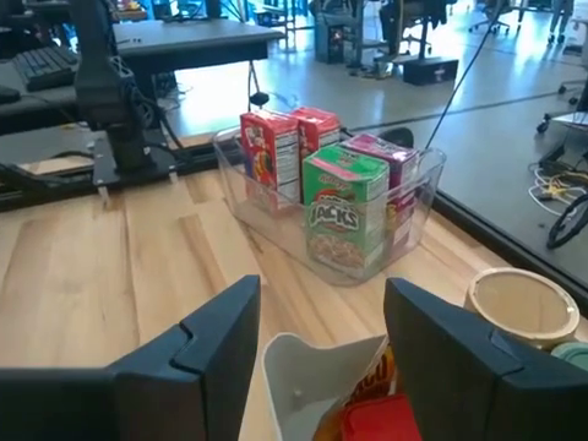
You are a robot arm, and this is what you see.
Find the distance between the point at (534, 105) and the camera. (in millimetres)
3520 mm.
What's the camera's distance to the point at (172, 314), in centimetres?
39.1 cm.
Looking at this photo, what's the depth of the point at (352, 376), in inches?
11.6 in.
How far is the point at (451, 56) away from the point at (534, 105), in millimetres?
1244 mm.
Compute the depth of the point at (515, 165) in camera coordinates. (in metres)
2.564 m.
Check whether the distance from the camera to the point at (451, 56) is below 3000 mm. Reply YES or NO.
NO.
